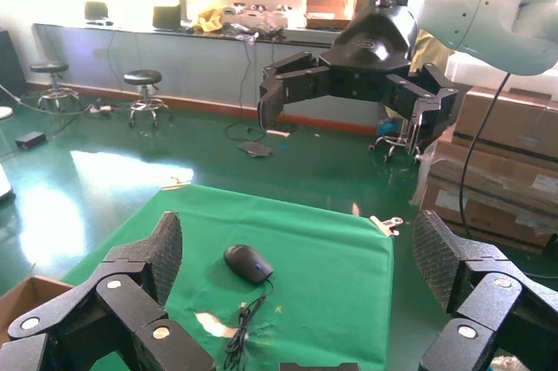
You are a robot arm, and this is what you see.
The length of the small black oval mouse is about 96 mm.
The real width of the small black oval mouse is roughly 60 mm.
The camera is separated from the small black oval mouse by 691 mm.
